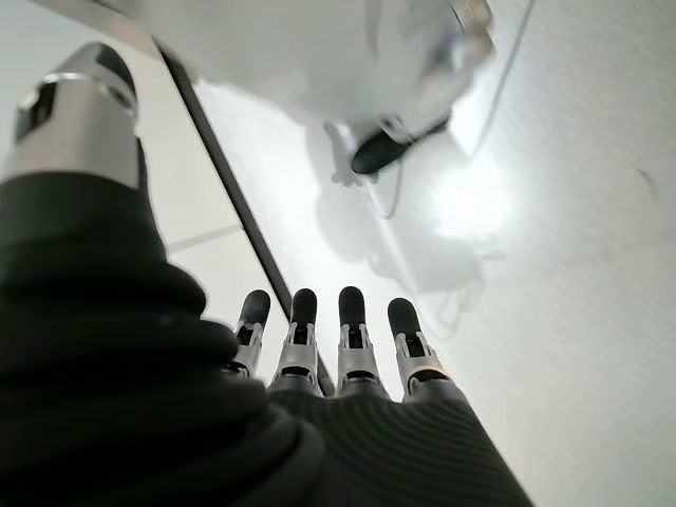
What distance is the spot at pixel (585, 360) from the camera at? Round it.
~0.56 m

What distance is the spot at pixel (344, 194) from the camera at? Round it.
~0.61 m

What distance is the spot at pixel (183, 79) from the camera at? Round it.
~0.64 m

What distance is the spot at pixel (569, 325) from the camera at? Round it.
~0.55 m

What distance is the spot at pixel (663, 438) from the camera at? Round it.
~0.55 m

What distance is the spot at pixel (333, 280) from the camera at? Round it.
~0.65 m

